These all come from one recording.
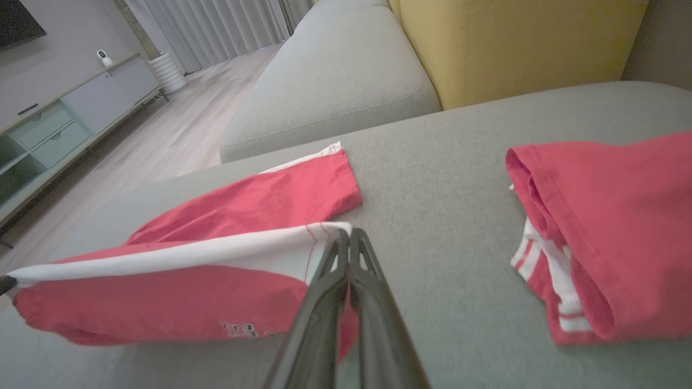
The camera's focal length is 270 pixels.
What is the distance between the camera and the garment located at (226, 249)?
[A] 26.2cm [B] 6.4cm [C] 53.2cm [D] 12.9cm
[D] 12.9cm
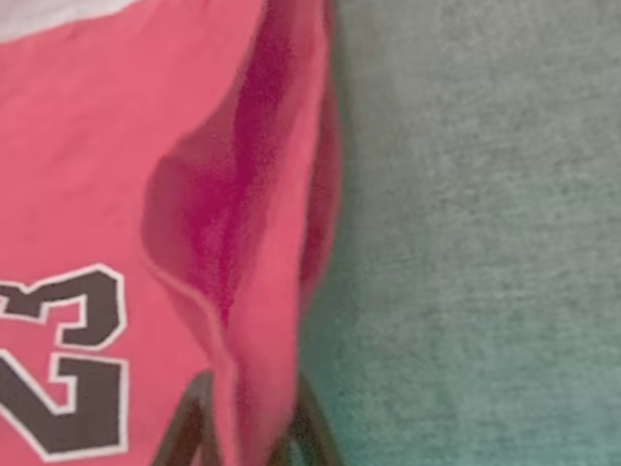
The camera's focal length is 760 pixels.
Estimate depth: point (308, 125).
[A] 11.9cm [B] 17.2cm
[A] 11.9cm
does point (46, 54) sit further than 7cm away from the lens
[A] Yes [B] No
[A] Yes
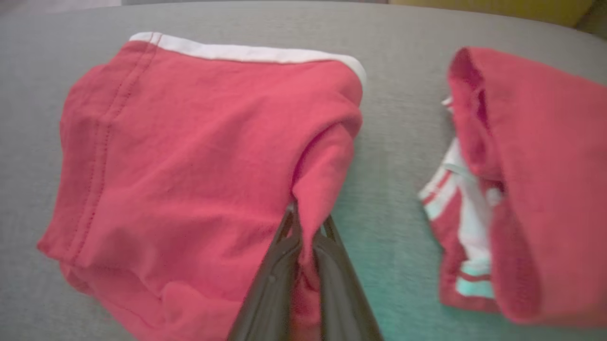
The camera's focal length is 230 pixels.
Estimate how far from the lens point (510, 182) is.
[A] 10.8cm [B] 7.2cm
[A] 10.8cm
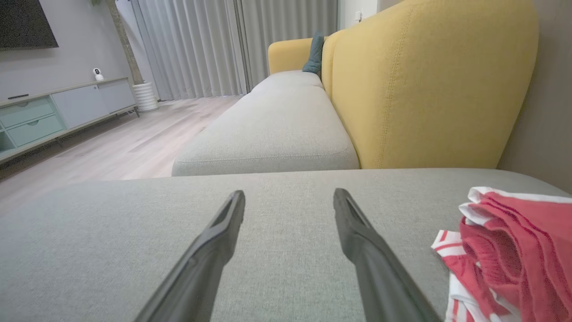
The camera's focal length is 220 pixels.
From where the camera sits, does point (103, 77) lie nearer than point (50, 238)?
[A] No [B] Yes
[A] No
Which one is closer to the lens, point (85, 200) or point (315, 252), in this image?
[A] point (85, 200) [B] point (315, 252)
[B] point (315, 252)
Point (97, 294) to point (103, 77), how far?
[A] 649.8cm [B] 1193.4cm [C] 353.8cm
[C] 353.8cm
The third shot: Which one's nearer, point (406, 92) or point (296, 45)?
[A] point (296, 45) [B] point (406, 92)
[B] point (406, 92)
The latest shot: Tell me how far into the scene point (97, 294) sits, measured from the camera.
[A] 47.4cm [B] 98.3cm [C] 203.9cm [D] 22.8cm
[D] 22.8cm
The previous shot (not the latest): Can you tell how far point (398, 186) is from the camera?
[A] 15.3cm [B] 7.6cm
[A] 15.3cm
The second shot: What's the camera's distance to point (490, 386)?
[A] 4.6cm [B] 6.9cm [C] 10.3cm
[C] 10.3cm
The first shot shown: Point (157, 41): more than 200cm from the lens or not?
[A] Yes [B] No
[A] Yes
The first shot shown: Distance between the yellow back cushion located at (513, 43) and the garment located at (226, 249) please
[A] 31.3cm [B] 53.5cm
[B] 53.5cm
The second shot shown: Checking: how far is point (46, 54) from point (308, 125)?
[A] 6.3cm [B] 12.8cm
[A] 6.3cm
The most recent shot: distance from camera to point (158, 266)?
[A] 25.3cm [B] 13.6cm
[A] 25.3cm
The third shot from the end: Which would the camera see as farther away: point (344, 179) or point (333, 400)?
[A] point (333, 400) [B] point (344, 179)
[B] point (344, 179)
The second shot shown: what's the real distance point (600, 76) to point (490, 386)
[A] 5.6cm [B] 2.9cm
[A] 5.6cm
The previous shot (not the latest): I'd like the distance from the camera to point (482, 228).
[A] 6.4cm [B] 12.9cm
[B] 12.9cm
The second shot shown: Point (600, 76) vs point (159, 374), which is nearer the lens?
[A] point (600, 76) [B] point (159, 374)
[B] point (159, 374)
